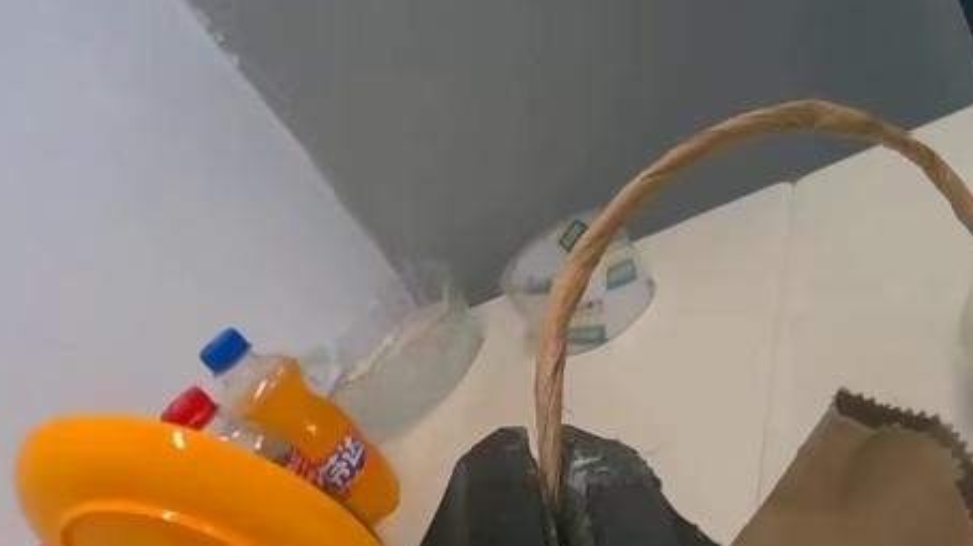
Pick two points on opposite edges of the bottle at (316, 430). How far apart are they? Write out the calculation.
Real span ≈ 15.7 cm
Edges: (207, 347), (398, 492)
Span in the image = √((398 − 207)² + (492 − 347)²) = 240 px
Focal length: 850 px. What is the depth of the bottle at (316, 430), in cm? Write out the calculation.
Depth = focal length × real span ÷ span in the image = 850 × 15.7 ÷ 240 = 55.6 cm
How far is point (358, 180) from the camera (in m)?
0.808
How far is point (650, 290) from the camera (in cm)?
56.7
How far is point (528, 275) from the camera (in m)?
0.579
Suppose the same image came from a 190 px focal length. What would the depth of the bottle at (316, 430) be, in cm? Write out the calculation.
Depth = focal length × real span ÷ span in the image = 190 × 15.7 ÷ 240 = 12.4 cm
